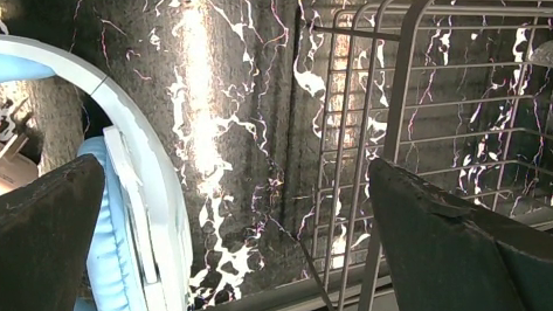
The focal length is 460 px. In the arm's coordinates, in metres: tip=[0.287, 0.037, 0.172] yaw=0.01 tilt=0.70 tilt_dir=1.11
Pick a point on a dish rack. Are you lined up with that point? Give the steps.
Dish rack: pixel (435, 91)
Where the gripper would land, going straight down: (151, 78)
Gap right in the picture ~ 0.239 m
Gap up in the picture ~ -0.024 m
Picture right, in the arm's axes = (cos(yaw), sin(yaw)) = (cos(0.01), sin(0.01)) = (1.000, 0.010)
Picture up, in the arm's axes = (-sin(yaw), cos(yaw)) = (-0.010, 1.000)
Move = gap right * picture right + gap up * picture up = 0.239 * (1.000, 0.010) + (-0.024) * (-0.010, 1.000) = (0.239, -0.022) m
New position = tip + move = (0.287, 0.037) + (0.239, -0.022) = (0.526, 0.015) m
Length of the move = sqrt(0.239**2 + (-0.022)**2) = 0.240 m
Lined up (within 0.02 m)? 0.240 >= 0.02, so no
